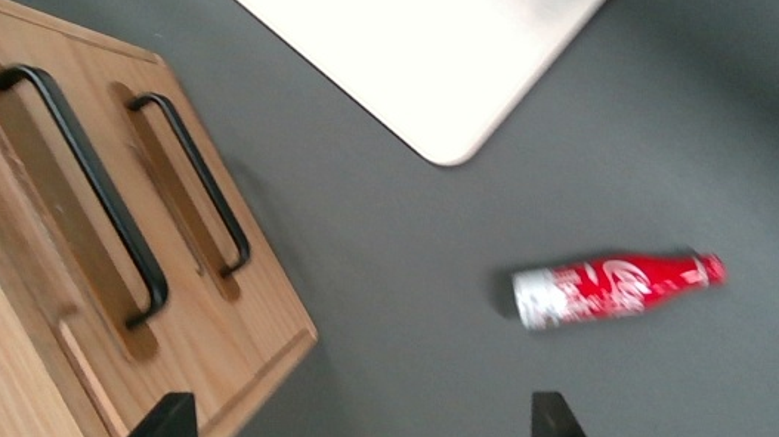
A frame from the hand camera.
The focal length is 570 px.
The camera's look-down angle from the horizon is 80 degrees.
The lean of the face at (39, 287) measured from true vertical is 3 degrees.
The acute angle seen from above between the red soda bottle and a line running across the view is 11 degrees.
